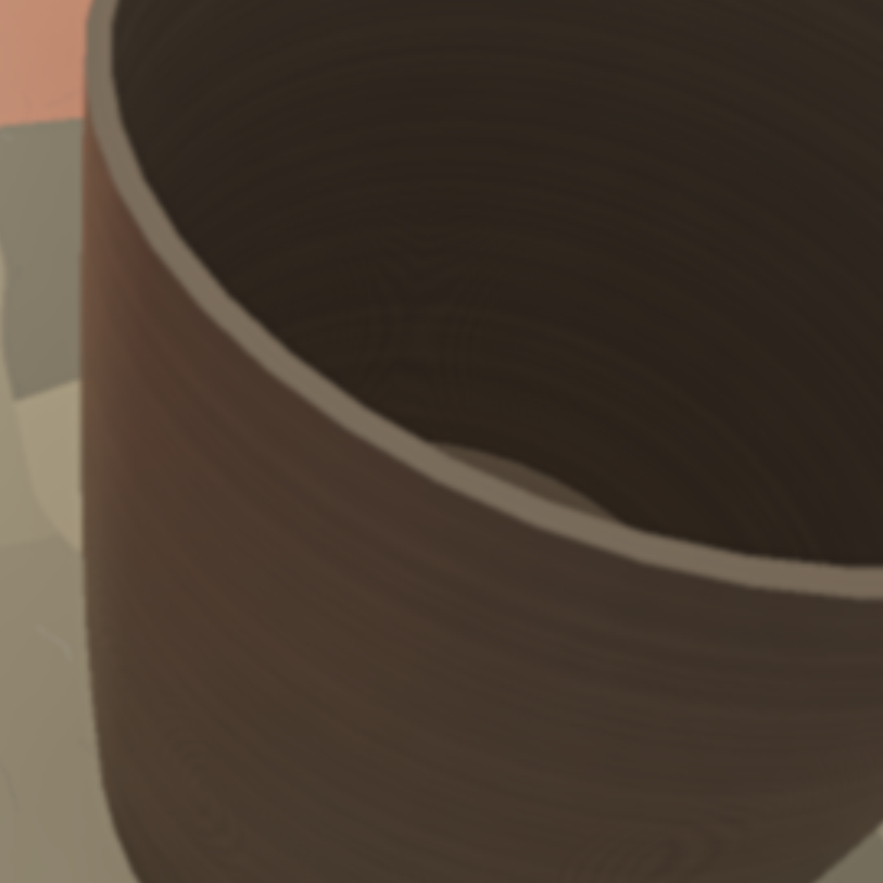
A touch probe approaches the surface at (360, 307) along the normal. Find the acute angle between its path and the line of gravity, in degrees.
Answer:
88
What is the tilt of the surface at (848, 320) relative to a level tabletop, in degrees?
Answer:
89
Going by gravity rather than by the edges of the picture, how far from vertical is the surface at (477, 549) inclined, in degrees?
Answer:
0
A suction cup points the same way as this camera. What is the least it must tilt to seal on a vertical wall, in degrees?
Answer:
50
